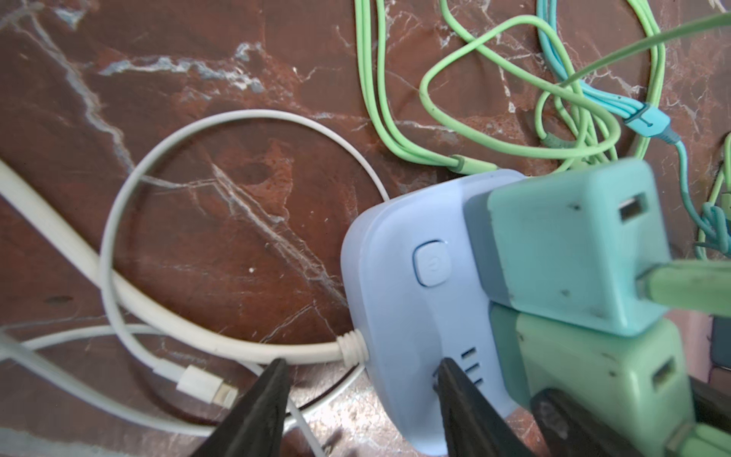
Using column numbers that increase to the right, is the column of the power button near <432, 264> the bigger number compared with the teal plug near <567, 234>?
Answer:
No.
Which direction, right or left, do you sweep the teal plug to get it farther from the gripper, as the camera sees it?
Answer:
Right.
